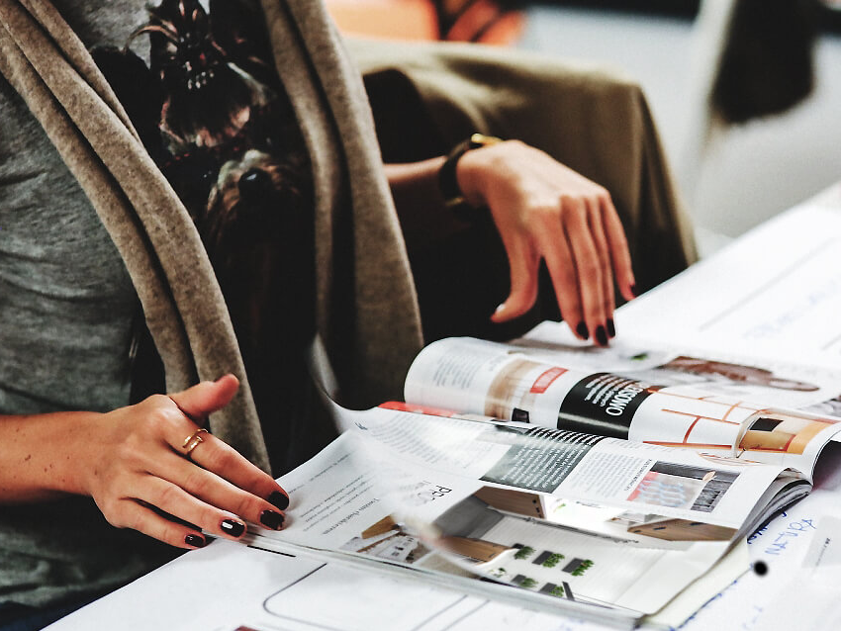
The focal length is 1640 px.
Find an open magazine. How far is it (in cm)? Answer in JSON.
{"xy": [580, 471], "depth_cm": 95.1}
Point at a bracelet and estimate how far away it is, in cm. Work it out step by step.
Pixel: (452, 177)
Edges: (451, 213), (476, 132)
Span in the image = √((476 − 451)² + (213 − 132)²) = 85 px
Real span ≈ 6.9 cm
Depth = focal length × real span ÷ span in the image = 1640 × 6.9 ÷ 85 = 133.1 cm
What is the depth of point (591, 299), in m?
1.191
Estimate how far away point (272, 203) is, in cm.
118.6
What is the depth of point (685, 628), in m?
0.840
